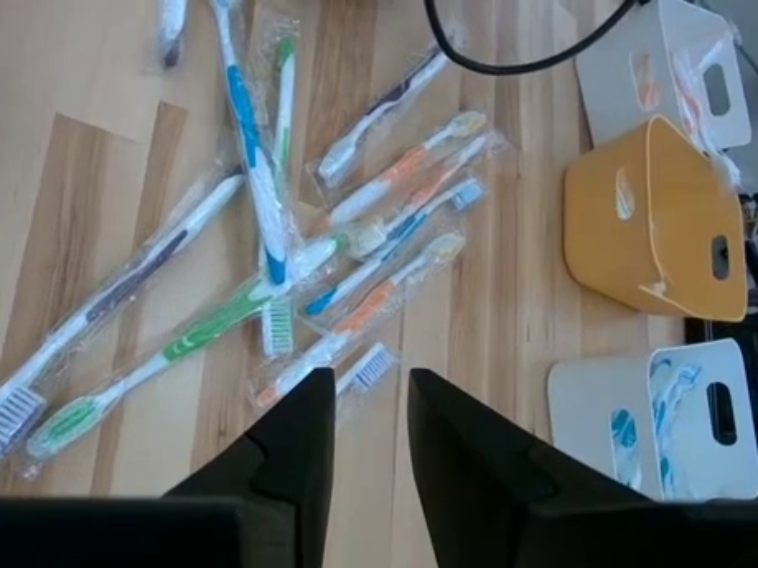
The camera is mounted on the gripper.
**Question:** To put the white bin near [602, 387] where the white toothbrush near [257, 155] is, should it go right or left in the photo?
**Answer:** left

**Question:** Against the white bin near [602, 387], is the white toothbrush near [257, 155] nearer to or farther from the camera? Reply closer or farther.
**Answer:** closer

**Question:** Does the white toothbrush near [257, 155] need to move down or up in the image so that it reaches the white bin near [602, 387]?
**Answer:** down

